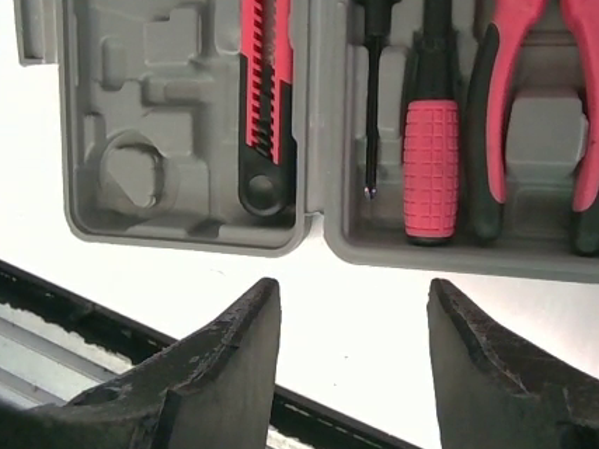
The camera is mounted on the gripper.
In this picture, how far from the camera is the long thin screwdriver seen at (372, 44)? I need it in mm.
approx. 219 mm
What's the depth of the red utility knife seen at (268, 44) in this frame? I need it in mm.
approx. 237 mm
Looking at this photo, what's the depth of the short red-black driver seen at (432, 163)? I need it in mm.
approx. 207 mm
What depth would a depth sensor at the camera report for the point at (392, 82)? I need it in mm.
approx. 217 mm
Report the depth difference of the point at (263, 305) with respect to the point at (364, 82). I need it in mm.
approx. -99 mm
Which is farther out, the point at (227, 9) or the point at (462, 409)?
the point at (227, 9)
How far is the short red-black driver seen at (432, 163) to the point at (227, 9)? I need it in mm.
approx. 112 mm
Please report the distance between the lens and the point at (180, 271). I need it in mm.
approx. 283 mm
